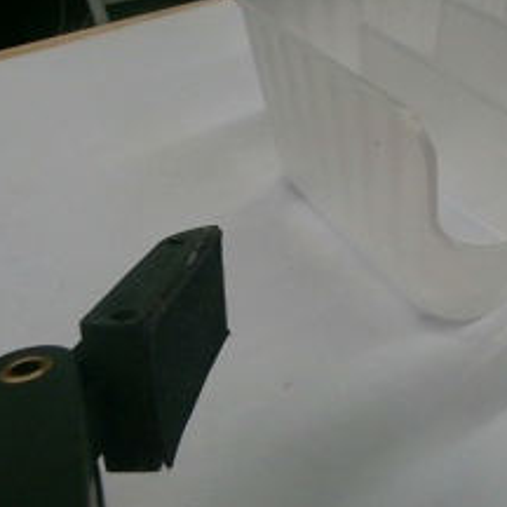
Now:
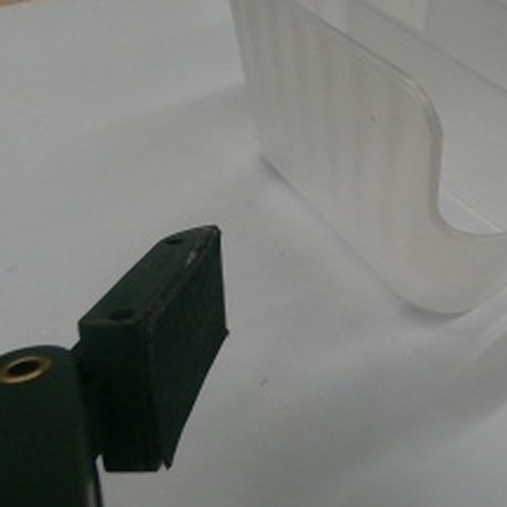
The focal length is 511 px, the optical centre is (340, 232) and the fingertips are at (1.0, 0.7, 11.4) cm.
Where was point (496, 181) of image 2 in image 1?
[503, 194]
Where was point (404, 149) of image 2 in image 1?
[405, 171]
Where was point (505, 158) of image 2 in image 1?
out of view
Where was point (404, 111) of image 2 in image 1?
[402, 137]
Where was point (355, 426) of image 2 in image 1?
[371, 427]
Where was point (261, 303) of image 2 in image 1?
[285, 313]
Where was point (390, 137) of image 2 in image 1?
[392, 159]
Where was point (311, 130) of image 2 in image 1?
[325, 153]
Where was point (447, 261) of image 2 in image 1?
[453, 271]
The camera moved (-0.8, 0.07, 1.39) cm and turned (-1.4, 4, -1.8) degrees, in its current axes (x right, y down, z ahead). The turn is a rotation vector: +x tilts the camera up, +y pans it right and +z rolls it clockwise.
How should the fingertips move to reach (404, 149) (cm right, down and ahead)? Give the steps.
In image 1: (405, 171)
Lens distortion: small
Corrected for the turn = (405, 171) rotated by (1.4, -4, 1.8) degrees = (371, 160)
Shift in x = 371 − 404 = -33 px
Pixels from centre = 371 − 340 = 31 px
Depth = (focal length × move right − pixels from centre × move ahead) ÷ shift = (511 × (-0.8) − 31 × 1.39) ÷ (-33) = (-408.8 − 43.09) ÷ (-33) = -451.89 ÷ (-33) = 13.7 cm
Right of the camera = (x − centre x) × depth ÷ focal length = (404 − 340) × 13.7 ÷ 511 = 1.7 cm
Down from the camera = (y − centre y) × depth ÷ focal length = (149 − 232) × 13.7 ÷ 511 = -2.2 cm
From the fingertips = (right, down, depth) − fingertips = (1.7, -2.2, 13.7) − (1.0, 0.7, 11.4) = (0.7, -2.9, 2.3) cm
Between the fingers? no
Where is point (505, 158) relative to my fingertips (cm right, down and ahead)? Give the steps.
In image 1: out of view, so can't triangulate
Estimated depth ≈ 20.0 cm
Right of the camera = (x − centre x) × depth ÷ focal length = (505 − 340) × 20.0 ÷ 511 = 6.5 cm
Down from the camera = (y − centre y) × depth ÷ focal length = (158 − 232) × 20.0 ÷ 511 = -2.9 cm
From the fingertips = (right, down, depth) − fingertips = (6.5, -2.9, 20.0) − (1.0, 0.7, 11.4) = (5.5, -3.6, 8.6) cm
Between the fingers? no
